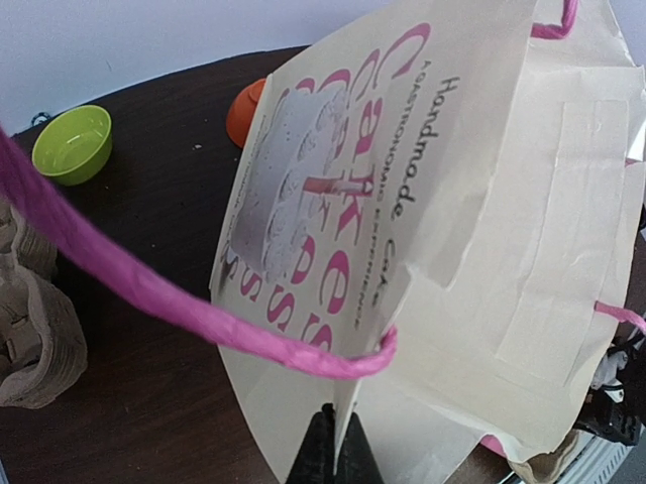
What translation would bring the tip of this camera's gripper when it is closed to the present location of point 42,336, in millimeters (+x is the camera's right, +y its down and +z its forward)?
(-217, 11, 90)

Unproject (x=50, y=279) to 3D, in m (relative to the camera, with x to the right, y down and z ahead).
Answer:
(-0.309, 0.031, 0.283)

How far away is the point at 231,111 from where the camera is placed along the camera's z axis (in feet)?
1.279

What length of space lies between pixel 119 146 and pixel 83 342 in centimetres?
26.5

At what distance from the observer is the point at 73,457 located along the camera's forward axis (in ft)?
0.747

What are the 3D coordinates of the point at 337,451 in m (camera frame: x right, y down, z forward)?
(0.001, 0.048, 0.071)

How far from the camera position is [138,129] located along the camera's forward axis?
391 mm

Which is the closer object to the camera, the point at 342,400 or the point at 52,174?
the point at 342,400

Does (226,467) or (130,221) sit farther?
(130,221)

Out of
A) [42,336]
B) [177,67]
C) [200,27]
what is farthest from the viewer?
[177,67]

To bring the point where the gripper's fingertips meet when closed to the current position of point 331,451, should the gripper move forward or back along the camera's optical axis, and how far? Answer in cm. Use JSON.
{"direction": "back", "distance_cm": 2.2}

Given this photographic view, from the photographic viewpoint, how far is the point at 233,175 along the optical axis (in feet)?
1.265

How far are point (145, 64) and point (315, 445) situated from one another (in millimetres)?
563

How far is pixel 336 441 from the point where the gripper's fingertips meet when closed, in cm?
2.0

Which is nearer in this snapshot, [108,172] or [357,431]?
[357,431]

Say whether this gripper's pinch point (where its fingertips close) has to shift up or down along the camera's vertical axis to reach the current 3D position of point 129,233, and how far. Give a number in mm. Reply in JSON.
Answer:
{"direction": "up", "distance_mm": 73}

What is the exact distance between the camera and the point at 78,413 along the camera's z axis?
0.812 ft

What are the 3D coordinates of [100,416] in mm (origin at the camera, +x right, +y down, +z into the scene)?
(-228, 162, 253)

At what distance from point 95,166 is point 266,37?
0.348 meters

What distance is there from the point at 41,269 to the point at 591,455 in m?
0.698

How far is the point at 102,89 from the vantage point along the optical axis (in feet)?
1.348

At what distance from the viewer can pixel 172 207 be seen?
1.167 feet

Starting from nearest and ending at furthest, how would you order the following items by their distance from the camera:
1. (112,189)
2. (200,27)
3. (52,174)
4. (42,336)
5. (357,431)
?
(357,431), (42,336), (52,174), (112,189), (200,27)

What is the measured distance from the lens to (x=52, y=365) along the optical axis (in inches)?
7.29

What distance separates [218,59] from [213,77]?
0.050 meters

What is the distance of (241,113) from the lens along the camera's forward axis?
0.378 metres

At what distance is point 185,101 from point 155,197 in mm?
165
